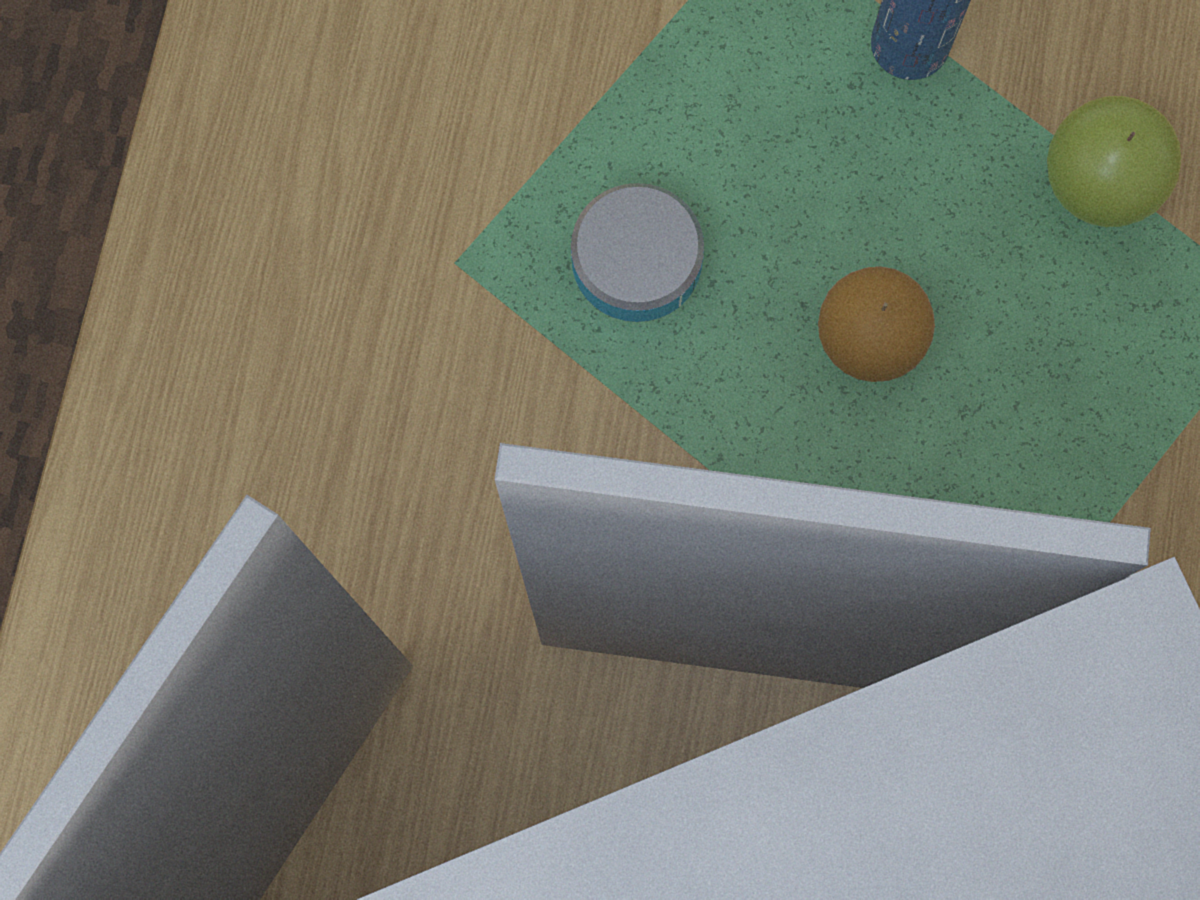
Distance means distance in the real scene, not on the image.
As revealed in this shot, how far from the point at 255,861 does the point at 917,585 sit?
0.462m

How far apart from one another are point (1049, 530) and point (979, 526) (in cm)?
2.6

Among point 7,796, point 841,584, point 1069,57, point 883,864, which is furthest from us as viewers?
point 1069,57

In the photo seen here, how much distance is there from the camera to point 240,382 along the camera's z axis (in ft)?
4.167

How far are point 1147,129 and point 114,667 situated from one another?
2.382 feet

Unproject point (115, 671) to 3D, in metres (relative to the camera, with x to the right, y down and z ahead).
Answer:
(-0.303, 0.138, 1.230)

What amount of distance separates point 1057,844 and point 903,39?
0.686m

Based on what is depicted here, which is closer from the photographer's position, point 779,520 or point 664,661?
point 779,520

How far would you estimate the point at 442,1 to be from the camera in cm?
132.7

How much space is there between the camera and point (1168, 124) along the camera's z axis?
48.71 inches

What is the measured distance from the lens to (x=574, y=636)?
3.816 feet

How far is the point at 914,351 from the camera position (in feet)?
3.992

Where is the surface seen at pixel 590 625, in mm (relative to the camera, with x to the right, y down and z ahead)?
(-5, 98, 1104)

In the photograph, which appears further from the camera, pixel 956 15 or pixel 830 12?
pixel 830 12

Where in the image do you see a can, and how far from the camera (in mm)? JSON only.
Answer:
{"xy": [637, 252], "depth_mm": 1250}

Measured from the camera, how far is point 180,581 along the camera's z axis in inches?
48.91

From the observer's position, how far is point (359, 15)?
1.325m

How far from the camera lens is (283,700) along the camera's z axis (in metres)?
0.925
